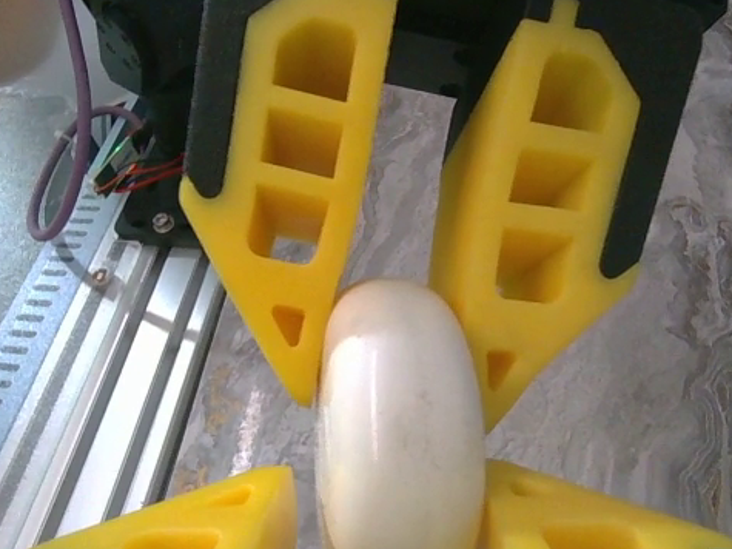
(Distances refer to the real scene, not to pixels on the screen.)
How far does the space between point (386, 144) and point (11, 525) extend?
1.032ft

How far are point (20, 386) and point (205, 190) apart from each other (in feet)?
1.052

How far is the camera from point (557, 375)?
0.315 m

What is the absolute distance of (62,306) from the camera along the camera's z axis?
0.373m

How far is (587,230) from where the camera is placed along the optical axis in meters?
0.086

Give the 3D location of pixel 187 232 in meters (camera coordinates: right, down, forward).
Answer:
(-0.115, -0.027, 0.387)

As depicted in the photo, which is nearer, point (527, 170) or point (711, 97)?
point (527, 170)

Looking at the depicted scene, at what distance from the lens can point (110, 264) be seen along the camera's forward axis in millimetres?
387

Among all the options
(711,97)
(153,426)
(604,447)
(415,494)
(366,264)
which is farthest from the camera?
(711,97)

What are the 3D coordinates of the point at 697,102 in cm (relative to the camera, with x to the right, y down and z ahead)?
(23.6, -12.3, 42.1)

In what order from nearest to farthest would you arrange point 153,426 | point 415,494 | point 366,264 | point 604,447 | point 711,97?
point 415,494 → point 604,447 → point 153,426 → point 366,264 → point 711,97

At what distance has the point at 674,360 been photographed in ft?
1.029

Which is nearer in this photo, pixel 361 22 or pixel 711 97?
pixel 361 22

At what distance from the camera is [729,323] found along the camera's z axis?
12.68 inches

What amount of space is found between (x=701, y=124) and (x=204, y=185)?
0.422 m

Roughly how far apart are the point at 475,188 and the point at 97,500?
289 mm

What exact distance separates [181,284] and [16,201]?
159 millimetres

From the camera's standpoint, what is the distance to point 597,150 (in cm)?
8.4

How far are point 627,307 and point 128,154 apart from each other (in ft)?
1.115

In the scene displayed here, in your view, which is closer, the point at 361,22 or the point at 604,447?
the point at 361,22

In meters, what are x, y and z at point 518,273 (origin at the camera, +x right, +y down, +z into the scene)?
(0.025, 0.000, 0.098)

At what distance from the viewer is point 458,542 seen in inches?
2.87

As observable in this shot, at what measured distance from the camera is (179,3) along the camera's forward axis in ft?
1.093
